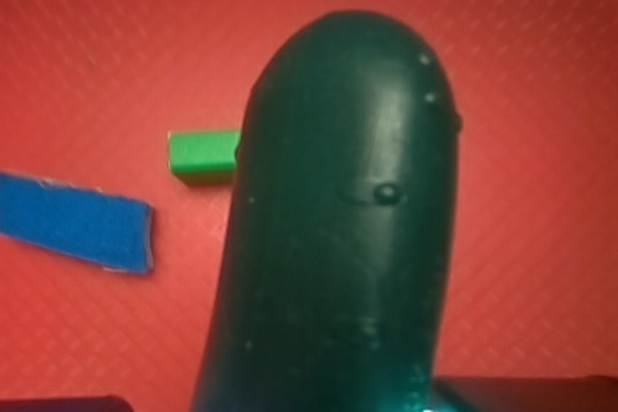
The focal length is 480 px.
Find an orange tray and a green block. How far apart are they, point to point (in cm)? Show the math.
Orange tray: pixel (568, 118), depth: about 20.6 cm
Green block: pixel (203, 154), depth: about 19.1 cm
Gap across the image: about 16.3 cm
Depth gap = 20.6 - 19.1 = 1.5 cm
Total distance = sqrt(gap across the image^2 + depth gap^2) = sqrt(16.3^2 + 1.5^2) = 16.4 cm
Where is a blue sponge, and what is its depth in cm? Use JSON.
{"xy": [72, 221], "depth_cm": 21.4}
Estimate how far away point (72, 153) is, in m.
0.215
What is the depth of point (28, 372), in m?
0.216
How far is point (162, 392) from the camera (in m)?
0.213
